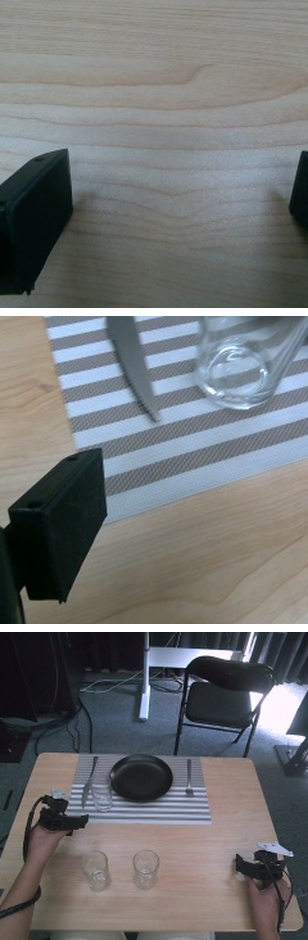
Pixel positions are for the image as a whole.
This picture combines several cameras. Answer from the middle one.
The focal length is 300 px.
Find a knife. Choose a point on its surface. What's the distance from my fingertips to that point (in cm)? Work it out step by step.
Where the fingertips would meet: pixel (212, 479), depth ≈ 11.4 cm
Knife: pixel (132, 359), depth ≈ 20.2 cm
Forward = object depth − fingertip depth = 20.2 − 11.4 = 8.8 cm
Right of the fingertips ≈ -4.6 cm
Down from the fingertips ≈ -7.5 cm
Distance = √(forward² + right² + down²) = √(8.8² + (-4.6)² + (-7.5)²) = 12.4 cm
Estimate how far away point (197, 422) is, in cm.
18.8
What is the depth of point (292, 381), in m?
0.205
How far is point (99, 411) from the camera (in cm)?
18.7
